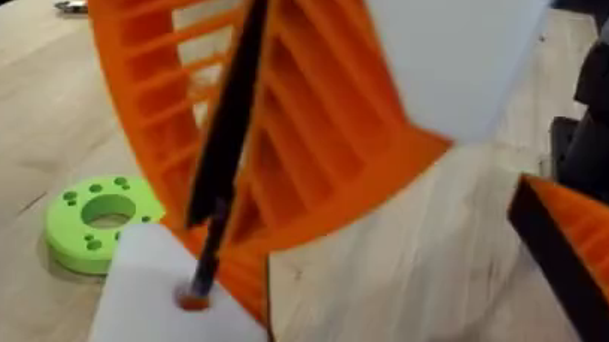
What's the camera's distance to the orange ribbed wedge near [603, 265]?
roughly 16.8 cm
Along the camera's depth axis, how much farther is the spot at [461, 244] than the spot at [381, 72]?
roughly 31.6 cm
How far away from the viewer does the spot at [218, 223] sit?
roughly 14.4 cm
Is the camera more than 13 cm away from the spot at [547, 271]? Write 1 for yes and 0 for no.
1
What depth does the camera see the spot at [182, 320] at?
roughly 12.2 cm
Distance from camera to the spot at [287, 175]: does it exceed 9 cm? Write 1 for yes and 0 for no.
1
